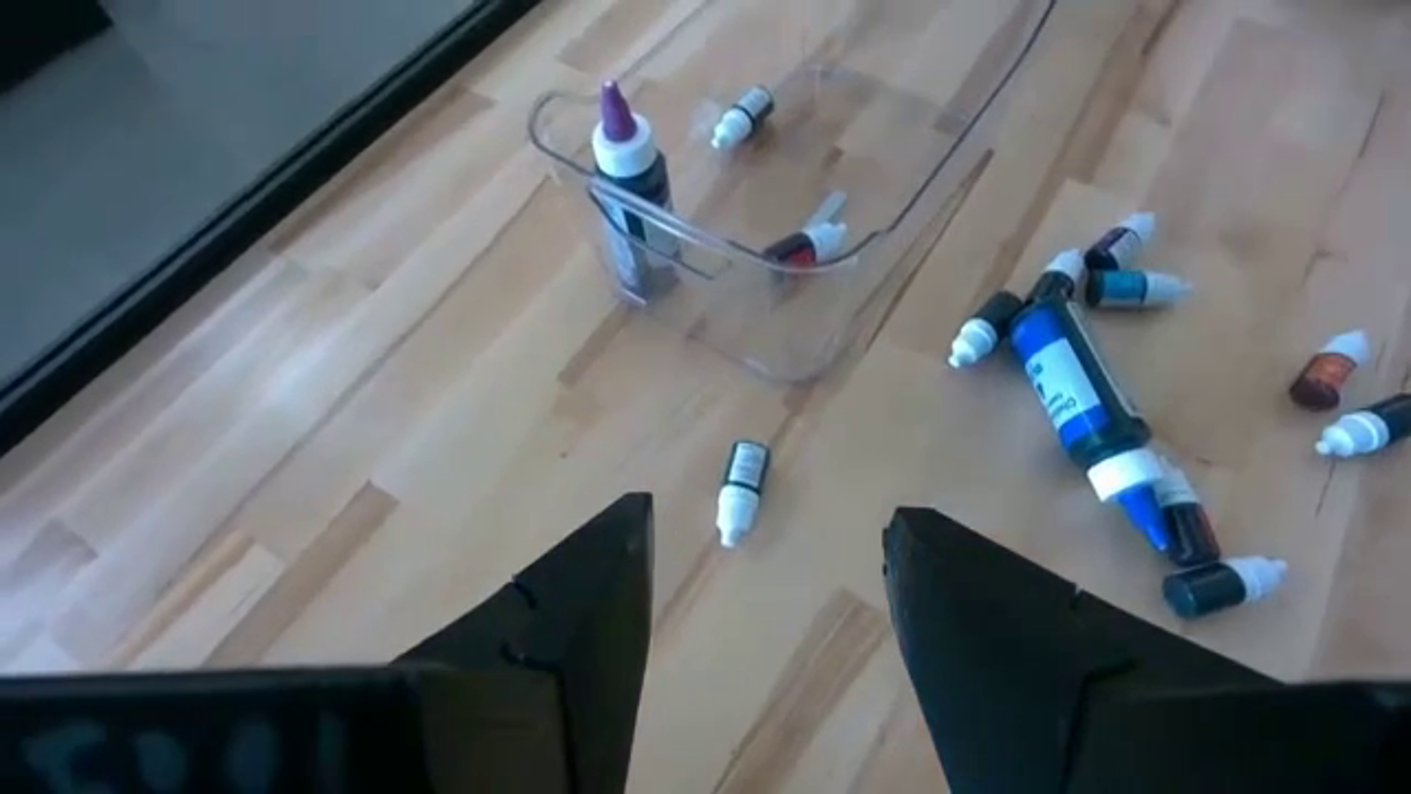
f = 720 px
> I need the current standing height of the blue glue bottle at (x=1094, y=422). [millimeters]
Approximately 34 mm
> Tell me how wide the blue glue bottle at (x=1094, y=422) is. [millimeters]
Approximately 32 mm
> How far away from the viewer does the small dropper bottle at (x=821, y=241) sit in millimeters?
Approximately 390 mm
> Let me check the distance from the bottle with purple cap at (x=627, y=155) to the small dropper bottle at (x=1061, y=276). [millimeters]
Approximately 227 mm
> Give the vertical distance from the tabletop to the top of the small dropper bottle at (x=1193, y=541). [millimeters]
Approximately 22 mm
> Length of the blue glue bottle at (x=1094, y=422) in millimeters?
Approximately 119 mm
